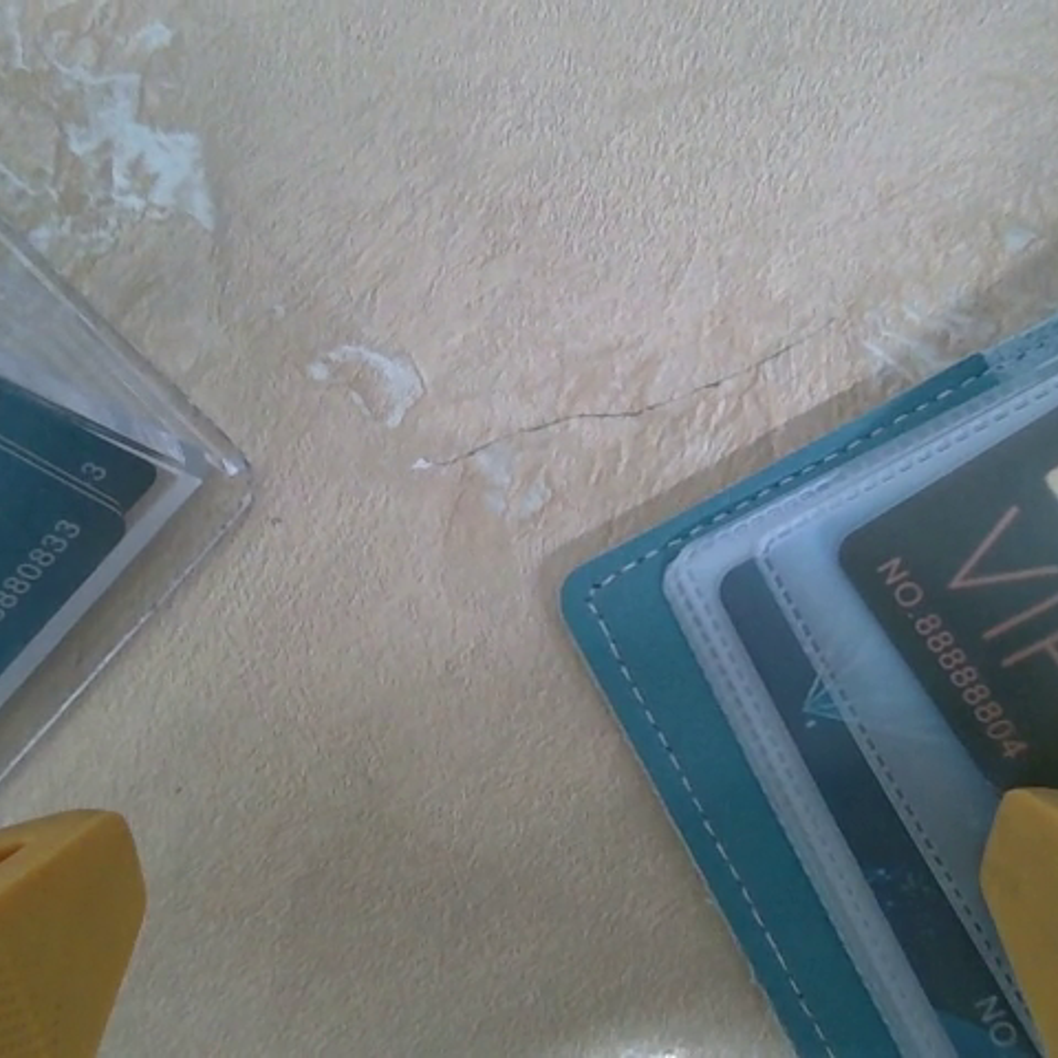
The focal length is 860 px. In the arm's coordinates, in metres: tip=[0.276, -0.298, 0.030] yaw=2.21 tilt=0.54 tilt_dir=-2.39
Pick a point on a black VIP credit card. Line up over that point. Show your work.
Black VIP credit card: pixel (1041, 598)
Going straight down, the gripper lands at: (561, 806)
Error right in the picture ≈ 0.050 m
Error up in the picture ≈ 0.026 m
Picture right, in the arm's axes = (cos(yaw), sin(yaw)) = (cos(2.21), sin(2.21)) = (-0.597, 0.803)
Picture up, in the arm's axes = (-sin(yaw), cos(yaw)) = (-0.803, -0.597)
Move = error right · picture right + error up · picture up = 0.050 · (-0.597, 0.803) + 0.026 · (-0.803, -0.597) = (-0.051, 0.025) m
Target = tip + move = (0.276, -0.298) + (-0.051, 0.025) = (0.225, -0.273) m
Length of the move = √((-0.051)² + 0.025²) = 0.057 m
Lined up already (within 0.02 m)? 0.057 ≥ 0.02, so no
